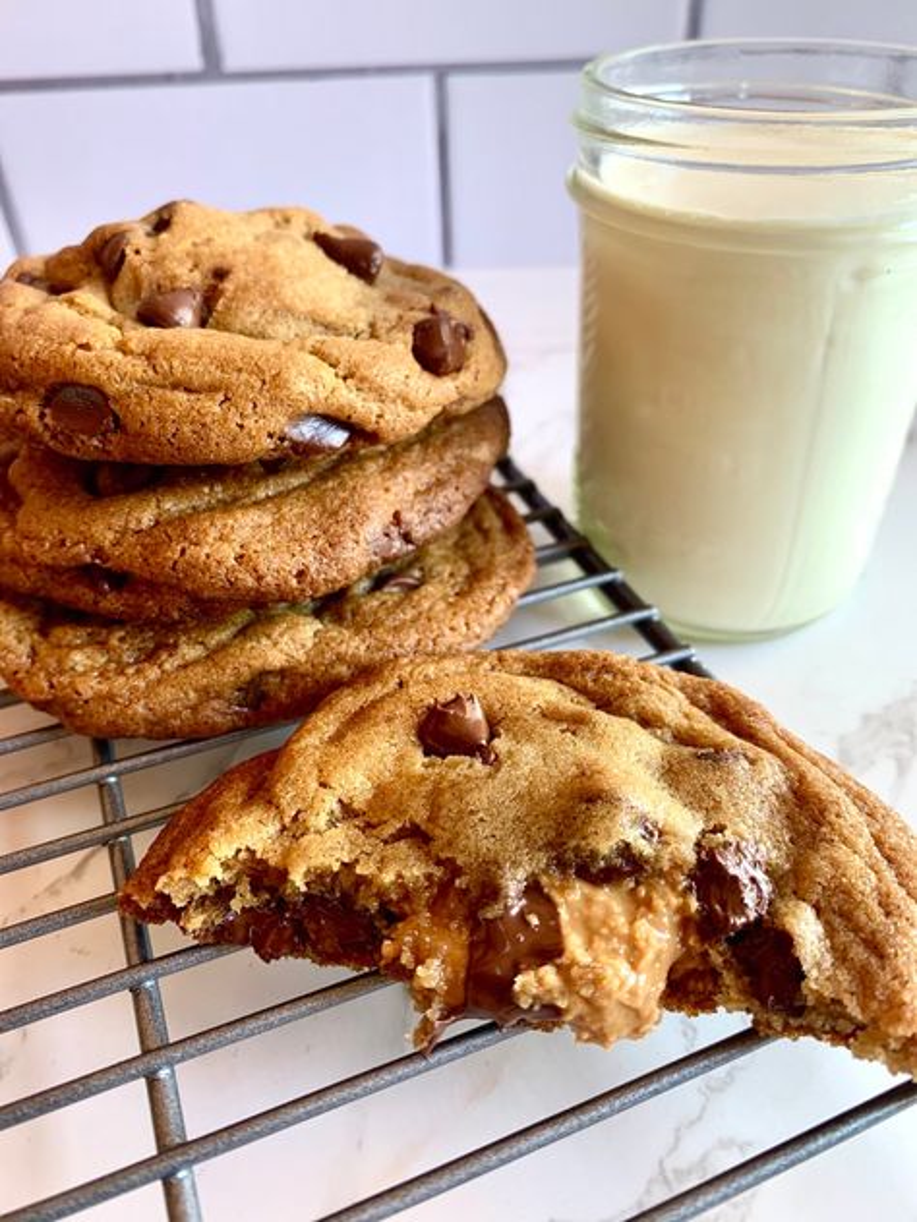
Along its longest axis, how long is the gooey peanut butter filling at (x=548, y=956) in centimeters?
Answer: 3.8
